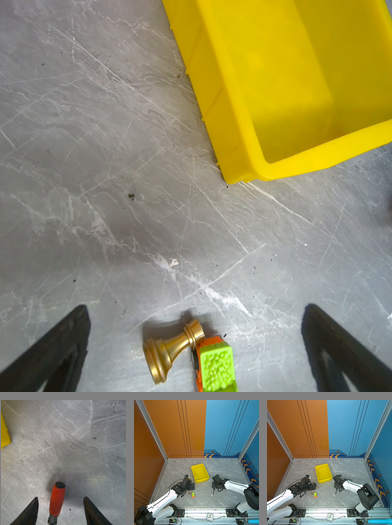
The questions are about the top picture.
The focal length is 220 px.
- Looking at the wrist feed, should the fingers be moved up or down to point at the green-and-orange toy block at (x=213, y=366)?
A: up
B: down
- B
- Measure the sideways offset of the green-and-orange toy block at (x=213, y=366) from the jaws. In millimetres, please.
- 12mm right
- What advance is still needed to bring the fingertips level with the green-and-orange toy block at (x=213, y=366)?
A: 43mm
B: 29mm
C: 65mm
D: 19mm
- B
